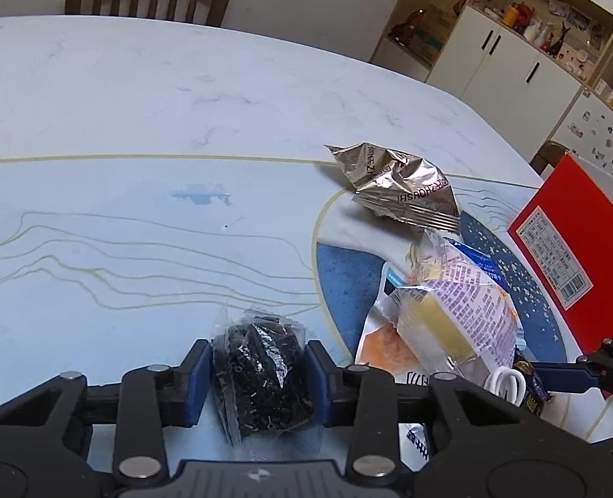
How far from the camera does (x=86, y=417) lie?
0.265ft

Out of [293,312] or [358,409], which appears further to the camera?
[293,312]

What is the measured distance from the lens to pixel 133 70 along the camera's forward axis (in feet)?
1.042

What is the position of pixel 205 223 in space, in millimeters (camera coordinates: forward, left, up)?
(222, 57, 14)

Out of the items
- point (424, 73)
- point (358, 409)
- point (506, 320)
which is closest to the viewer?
point (358, 409)

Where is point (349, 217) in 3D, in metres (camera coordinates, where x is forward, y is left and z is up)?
(0.281, -0.030, 0.022)

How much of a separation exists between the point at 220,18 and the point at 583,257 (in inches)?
40.95

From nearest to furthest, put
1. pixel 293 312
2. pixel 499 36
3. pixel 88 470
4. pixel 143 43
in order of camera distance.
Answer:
1. pixel 88 470
2. pixel 293 312
3. pixel 143 43
4. pixel 499 36

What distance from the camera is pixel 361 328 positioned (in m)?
0.216

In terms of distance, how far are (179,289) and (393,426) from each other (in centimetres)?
13.8

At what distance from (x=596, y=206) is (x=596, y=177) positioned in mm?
133

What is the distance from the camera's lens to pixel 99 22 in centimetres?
37.5

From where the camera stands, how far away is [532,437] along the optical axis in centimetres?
6.3

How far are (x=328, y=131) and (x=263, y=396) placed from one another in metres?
0.283

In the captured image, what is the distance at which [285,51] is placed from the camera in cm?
49.0

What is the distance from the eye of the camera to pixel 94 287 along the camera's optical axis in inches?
6.55

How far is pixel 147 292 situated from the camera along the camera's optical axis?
0.177m

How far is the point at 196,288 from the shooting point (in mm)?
190

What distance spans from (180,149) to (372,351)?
182 millimetres

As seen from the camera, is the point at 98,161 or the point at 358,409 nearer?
the point at 358,409

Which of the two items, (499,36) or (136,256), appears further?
(499,36)

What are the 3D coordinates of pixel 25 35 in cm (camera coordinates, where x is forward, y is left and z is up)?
(30.3, 29.3, 23.5)

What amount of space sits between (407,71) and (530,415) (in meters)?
3.058
